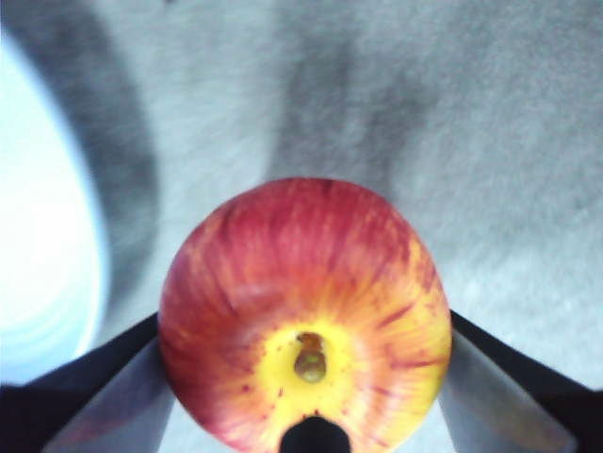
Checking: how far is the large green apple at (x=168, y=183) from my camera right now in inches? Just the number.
large green apple not visible
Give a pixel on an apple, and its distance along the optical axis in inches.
(x=306, y=312), 3.2 inches
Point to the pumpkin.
not in this picture
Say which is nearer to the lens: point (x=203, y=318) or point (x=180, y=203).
point (x=203, y=318)
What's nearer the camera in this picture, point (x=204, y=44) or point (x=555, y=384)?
point (x=555, y=384)
